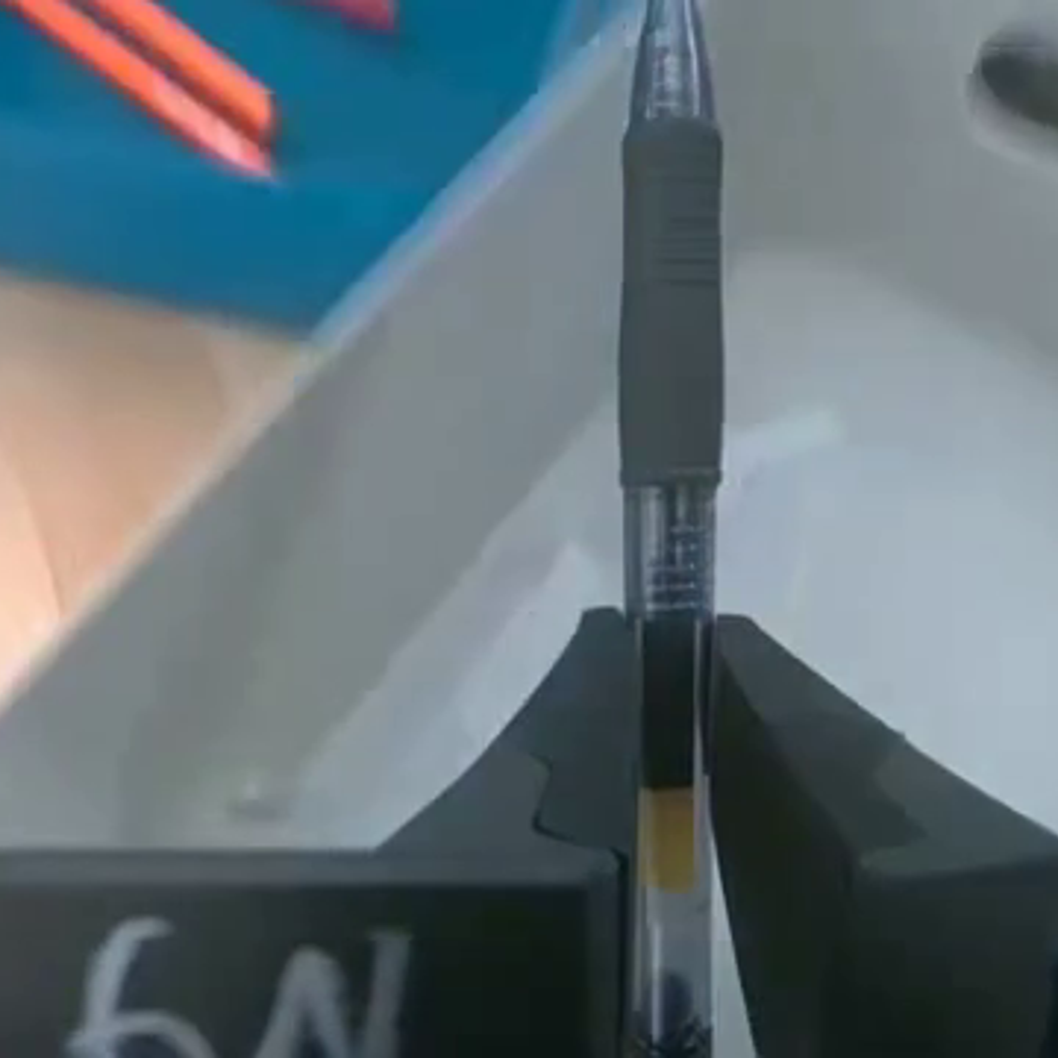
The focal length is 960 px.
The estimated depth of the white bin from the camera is seven inches.
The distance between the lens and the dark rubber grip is four inches.
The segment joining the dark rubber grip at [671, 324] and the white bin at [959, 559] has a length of five inches.
